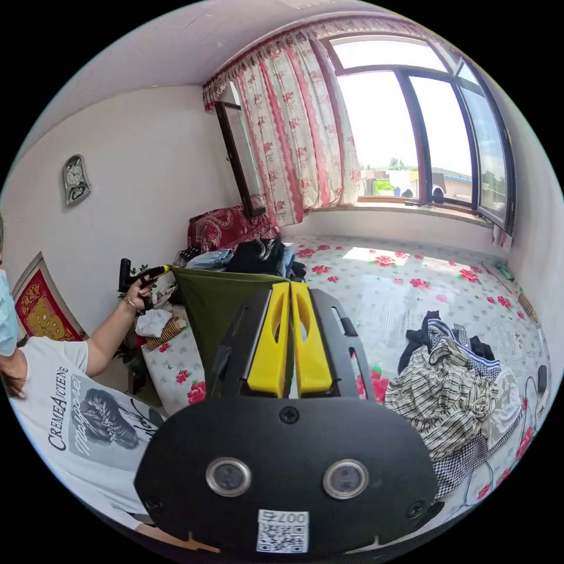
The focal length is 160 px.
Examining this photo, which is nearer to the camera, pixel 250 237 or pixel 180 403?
pixel 180 403

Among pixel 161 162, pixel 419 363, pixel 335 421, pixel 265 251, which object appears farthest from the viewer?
pixel 161 162

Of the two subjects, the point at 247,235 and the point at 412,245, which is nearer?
the point at 412,245

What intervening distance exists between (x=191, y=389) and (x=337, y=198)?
5.838ft

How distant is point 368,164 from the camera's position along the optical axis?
1.162 metres

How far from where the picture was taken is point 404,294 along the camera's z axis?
30.86 inches

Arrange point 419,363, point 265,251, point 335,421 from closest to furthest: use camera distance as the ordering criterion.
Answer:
1. point 335,421
2. point 419,363
3. point 265,251

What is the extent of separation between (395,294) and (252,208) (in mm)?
1498

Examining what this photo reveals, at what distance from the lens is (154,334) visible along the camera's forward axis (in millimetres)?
840

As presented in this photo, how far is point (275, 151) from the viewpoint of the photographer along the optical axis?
1.246 m

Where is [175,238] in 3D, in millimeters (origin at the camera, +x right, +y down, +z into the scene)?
(-1130, -523, 1471)

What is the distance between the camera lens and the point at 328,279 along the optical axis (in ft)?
3.502

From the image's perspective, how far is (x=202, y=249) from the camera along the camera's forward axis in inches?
56.86

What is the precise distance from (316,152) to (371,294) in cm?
127.1

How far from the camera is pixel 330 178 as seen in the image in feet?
4.109

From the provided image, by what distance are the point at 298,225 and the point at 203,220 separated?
1.008 m

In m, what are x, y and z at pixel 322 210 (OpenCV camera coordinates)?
(0.396, -0.756, 1.466)

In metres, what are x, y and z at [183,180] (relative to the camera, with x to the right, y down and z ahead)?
(-1.055, -1.142, 1.328)

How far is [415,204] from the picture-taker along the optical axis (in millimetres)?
1038

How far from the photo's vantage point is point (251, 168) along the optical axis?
5.104 feet

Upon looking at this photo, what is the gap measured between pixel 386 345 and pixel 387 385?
181mm

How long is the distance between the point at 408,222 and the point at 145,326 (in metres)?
2.153

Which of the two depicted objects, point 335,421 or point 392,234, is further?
point 392,234
